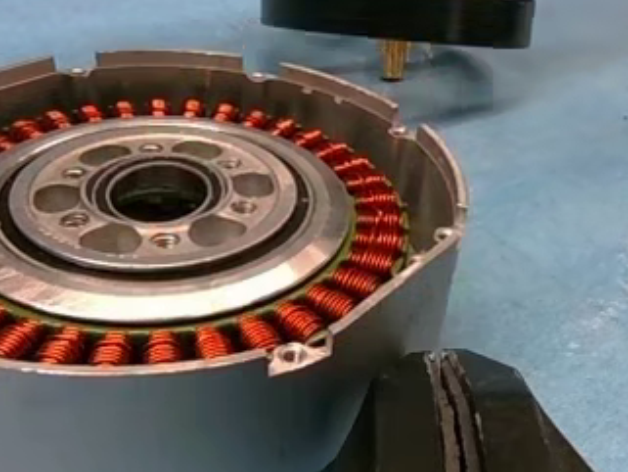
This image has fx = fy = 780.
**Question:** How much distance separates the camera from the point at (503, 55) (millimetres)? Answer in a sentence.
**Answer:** From the lens, the point at (503, 55) is about 284 millimetres away.

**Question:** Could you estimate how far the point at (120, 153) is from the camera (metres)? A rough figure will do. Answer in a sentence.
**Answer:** The distance from the camera to the point at (120, 153) is 0.13 metres.

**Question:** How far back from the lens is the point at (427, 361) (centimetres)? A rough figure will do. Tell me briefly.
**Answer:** The point at (427, 361) sits 9 centimetres from the camera.

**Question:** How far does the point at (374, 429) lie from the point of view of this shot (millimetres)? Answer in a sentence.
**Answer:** In this image, the depth of the point at (374, 429) is roughly 79 millimetres.

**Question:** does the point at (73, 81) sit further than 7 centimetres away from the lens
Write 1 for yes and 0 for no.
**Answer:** 1

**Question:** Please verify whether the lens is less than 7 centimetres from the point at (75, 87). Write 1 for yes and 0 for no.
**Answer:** 0

